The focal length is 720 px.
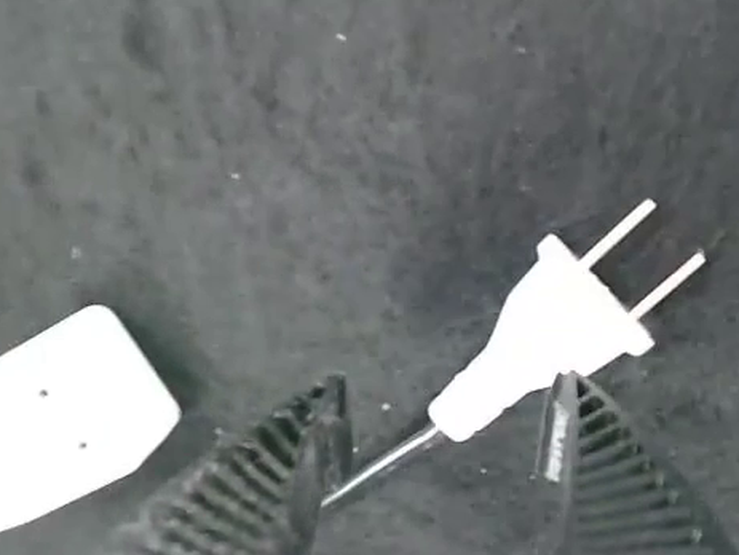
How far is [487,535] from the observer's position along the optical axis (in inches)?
5.78

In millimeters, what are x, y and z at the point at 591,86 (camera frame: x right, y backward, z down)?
(36, -116, -31)

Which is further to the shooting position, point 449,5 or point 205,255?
point 205,255

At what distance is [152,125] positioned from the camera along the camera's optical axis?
13.3 centimetres

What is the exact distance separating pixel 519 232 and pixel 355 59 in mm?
40

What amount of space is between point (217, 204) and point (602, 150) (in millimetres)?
69

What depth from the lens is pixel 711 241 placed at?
12.0 centimetres

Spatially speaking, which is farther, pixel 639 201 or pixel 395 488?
pixel 395 488

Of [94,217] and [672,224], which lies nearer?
[672,224]

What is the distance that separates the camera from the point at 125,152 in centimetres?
13.6

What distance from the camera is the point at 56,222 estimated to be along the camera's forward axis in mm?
143

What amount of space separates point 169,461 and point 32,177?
6.4 centimetres

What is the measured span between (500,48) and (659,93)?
1.03 inches

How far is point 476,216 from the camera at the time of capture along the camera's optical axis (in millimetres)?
126

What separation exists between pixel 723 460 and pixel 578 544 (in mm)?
61

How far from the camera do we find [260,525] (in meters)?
0.09

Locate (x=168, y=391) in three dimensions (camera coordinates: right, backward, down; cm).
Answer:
(-4.0, -14.7, 2.3)

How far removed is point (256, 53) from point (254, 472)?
0.07 m

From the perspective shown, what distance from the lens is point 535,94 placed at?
11.8 centimetres

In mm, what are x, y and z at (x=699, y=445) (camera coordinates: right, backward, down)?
(61, -132, 31)

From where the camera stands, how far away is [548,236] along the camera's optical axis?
4.92 inches
